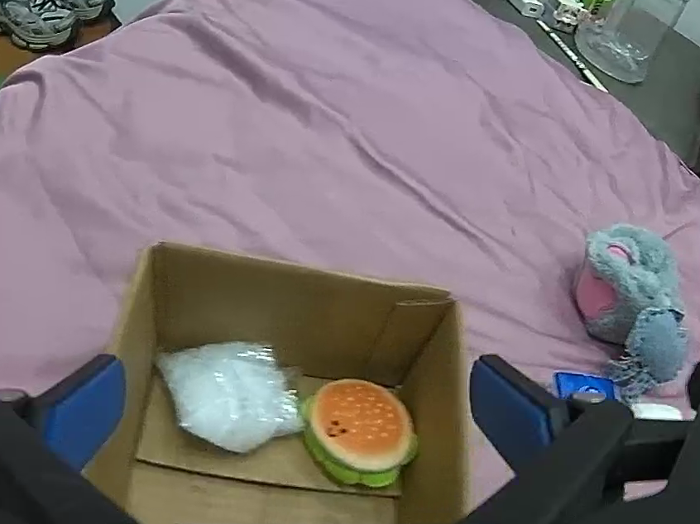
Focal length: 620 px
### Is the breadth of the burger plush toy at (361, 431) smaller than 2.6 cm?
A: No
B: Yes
A

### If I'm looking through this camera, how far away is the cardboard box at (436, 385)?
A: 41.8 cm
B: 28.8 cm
B

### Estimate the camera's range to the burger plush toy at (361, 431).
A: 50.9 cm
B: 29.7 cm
B

